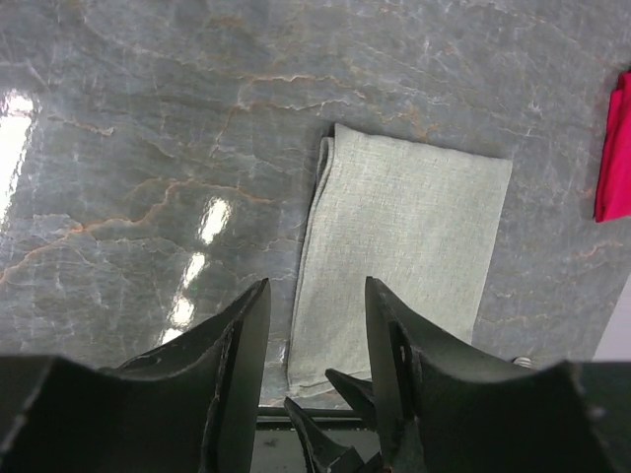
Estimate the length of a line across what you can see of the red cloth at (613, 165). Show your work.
Real span ≈ 18.6 cm
Endpoints: (613, 92), (613, 219)
Span in the image = 219 - 92 = 127 px
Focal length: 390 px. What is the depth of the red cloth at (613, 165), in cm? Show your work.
Depth = focal length × real span / span in the image = 390 × 18.6 / 127 = 57.1 cm
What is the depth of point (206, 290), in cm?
30.5
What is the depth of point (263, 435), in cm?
37.0
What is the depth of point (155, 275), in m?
0.282
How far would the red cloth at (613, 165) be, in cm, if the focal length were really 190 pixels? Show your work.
Depth = focal length × real span / span in the image = 190 × 18.6 / 127 = 27.8 cm
